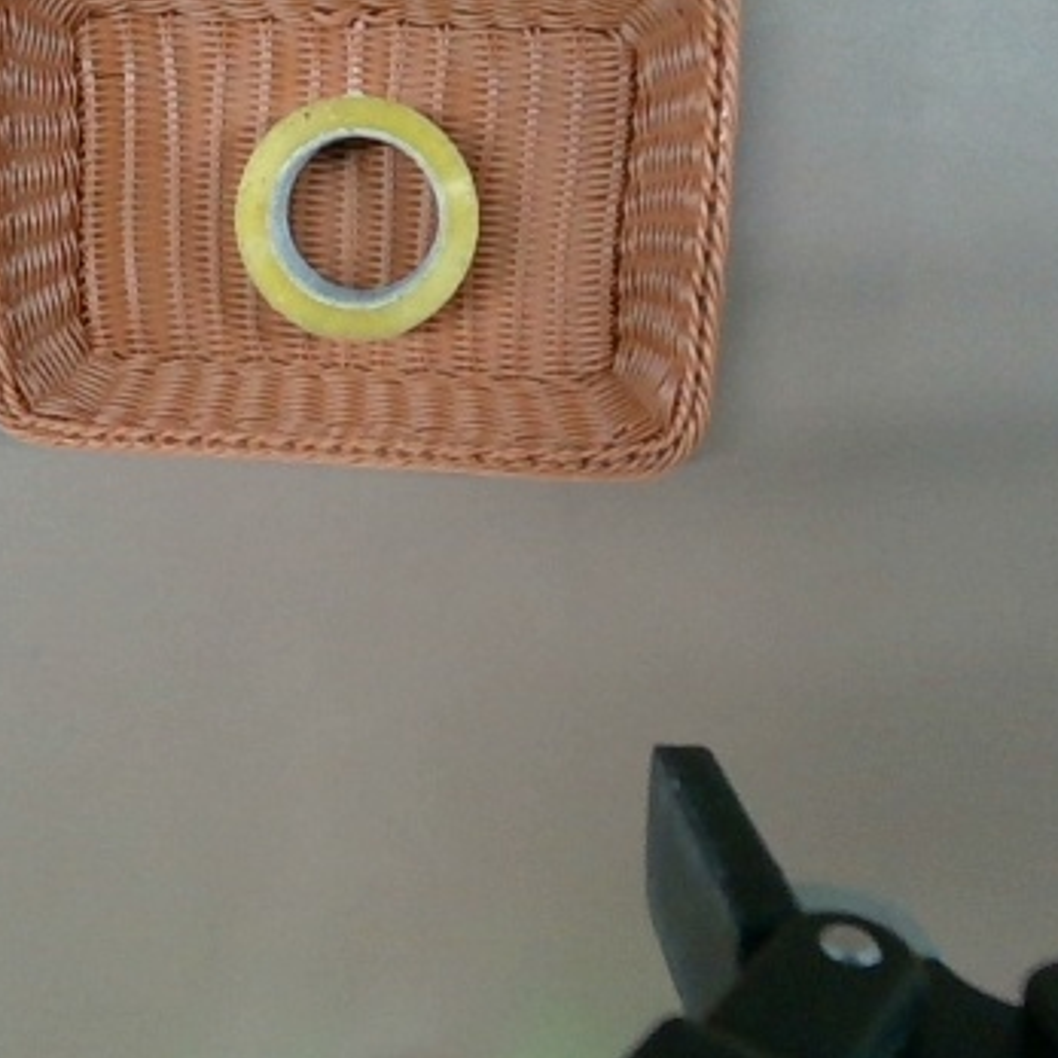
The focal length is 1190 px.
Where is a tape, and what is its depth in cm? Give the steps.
Pixel: (339, 312)
Endpoints: (356, 96), (356, 339)
Size in pixels = 339 - 96 = 243 px
Physical size ≈ 11.4 cm
Depth = focal length × physical size / size in pixels = 1190 × 11.4 / 243 = 55.8 cm
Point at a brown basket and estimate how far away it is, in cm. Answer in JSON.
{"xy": [141, 38], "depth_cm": 58.3}
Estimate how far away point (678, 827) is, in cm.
13.4
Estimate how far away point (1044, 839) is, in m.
0.633
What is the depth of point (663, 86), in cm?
56.0
